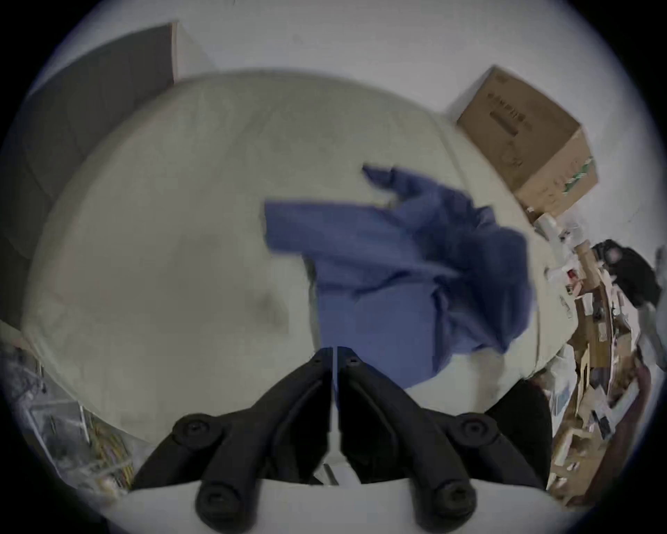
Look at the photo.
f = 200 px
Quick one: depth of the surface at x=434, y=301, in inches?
It's about 8.5 inches away.
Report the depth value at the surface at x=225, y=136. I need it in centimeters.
Maybe 25.2 centimeters.
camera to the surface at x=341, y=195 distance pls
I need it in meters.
I'd say 0.249 meters.
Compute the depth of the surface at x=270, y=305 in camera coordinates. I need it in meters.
That's 0.170 meters.
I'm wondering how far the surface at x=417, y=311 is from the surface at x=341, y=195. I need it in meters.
Best guess: 0.173 meters.
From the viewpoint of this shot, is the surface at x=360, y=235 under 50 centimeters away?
Yes
